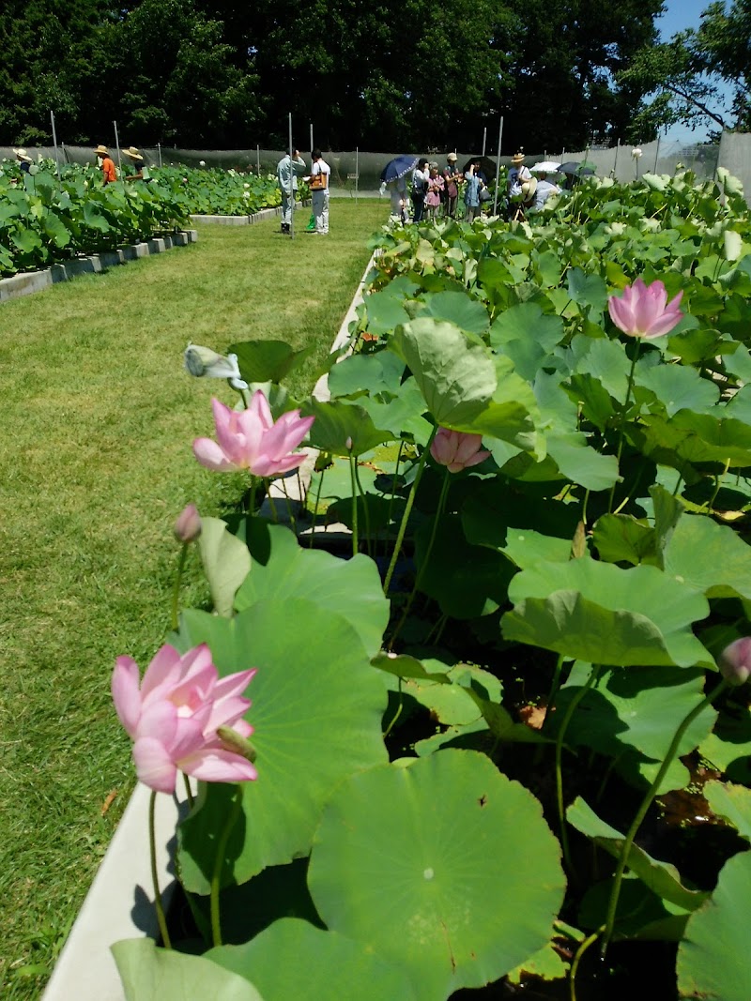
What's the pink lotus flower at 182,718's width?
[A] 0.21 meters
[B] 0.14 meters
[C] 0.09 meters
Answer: [A]
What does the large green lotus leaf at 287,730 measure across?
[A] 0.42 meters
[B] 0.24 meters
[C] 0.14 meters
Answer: [A]
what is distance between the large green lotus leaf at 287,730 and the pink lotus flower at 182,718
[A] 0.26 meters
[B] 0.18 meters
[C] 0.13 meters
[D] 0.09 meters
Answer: [B]
